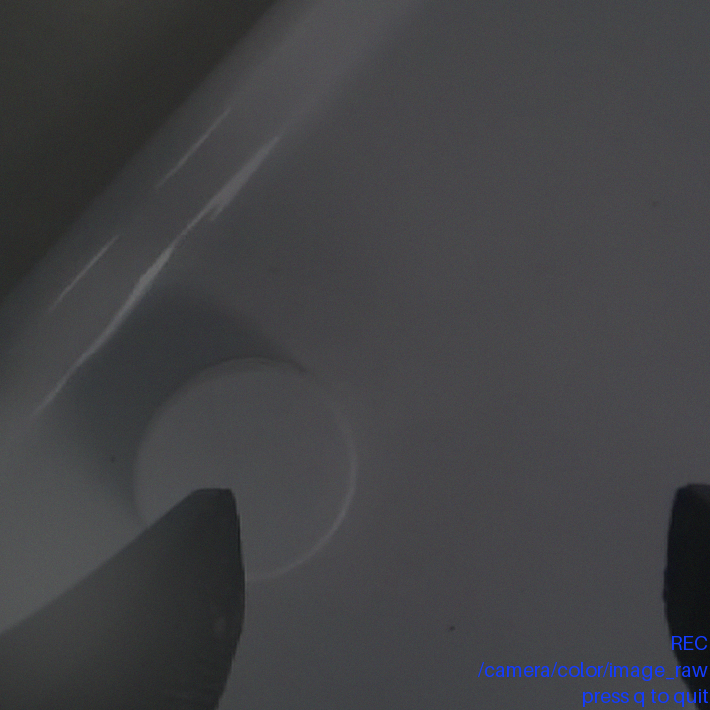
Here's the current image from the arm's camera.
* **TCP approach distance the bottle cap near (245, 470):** 0.031 m
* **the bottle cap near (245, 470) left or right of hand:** left
